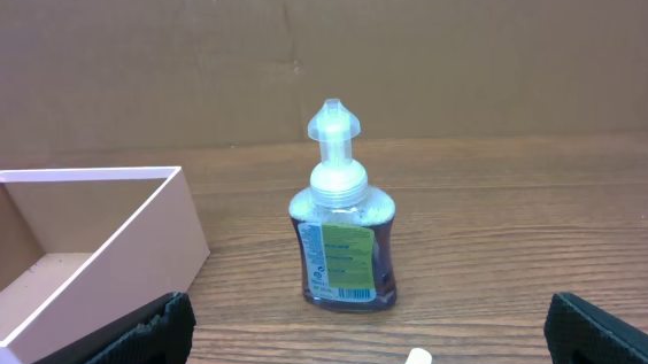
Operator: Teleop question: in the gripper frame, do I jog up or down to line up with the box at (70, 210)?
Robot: Down
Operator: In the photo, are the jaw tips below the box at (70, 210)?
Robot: Yes
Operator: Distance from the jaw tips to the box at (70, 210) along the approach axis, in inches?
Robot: 9.9 in
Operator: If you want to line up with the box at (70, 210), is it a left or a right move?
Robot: Left
